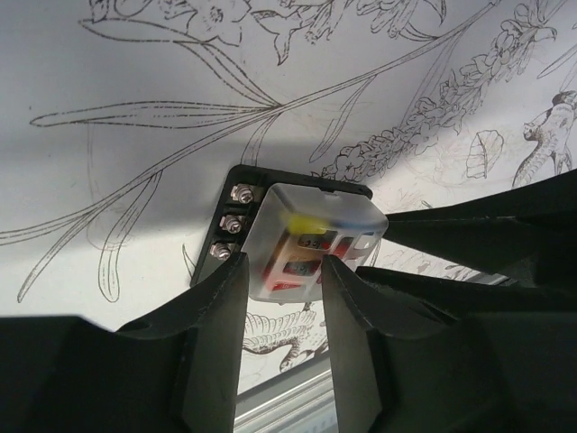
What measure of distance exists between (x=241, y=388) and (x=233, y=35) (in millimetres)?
232

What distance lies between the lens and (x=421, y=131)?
0.625 ft

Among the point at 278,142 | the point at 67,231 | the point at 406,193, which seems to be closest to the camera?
the point at 67,231

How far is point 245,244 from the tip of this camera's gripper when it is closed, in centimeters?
1.8

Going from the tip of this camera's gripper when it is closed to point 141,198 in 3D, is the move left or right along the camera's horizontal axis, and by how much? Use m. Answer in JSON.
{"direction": "left", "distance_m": 0.050}

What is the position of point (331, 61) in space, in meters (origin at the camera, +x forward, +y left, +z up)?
(0.140, -0.017, 0.062)

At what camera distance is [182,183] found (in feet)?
0.457

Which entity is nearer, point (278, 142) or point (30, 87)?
point (30, 87)

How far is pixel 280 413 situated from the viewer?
316 mm

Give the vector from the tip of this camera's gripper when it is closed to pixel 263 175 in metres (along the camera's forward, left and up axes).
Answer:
(0.001, 0.005, 0.036)

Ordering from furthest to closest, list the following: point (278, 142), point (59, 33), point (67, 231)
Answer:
point (278, 142) → point (67, 231) → point (59, 33)

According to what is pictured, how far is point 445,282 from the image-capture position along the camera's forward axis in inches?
5.30

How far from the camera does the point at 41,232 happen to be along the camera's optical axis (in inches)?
4.86

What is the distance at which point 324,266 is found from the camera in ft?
0.462

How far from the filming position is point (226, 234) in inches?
6.38

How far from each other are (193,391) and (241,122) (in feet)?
0.326

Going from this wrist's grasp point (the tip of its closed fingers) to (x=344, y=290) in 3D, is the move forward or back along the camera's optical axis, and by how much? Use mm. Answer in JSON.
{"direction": "back", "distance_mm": 50}

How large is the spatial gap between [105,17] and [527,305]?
0.153 metres

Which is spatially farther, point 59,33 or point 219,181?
point 219,181

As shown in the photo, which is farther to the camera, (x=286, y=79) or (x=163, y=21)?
(x=286, y=79)

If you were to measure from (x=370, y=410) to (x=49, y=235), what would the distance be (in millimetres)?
121

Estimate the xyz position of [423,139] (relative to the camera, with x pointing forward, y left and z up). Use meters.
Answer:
(0.195, -0.075, 0.044)

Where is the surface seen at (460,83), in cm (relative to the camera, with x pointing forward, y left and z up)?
(18.3, -9.0, 7.0)

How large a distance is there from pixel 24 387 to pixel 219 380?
0.063m

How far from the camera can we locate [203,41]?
0.114 meters

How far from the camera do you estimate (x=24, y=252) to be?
124mm

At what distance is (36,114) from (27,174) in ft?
0.067
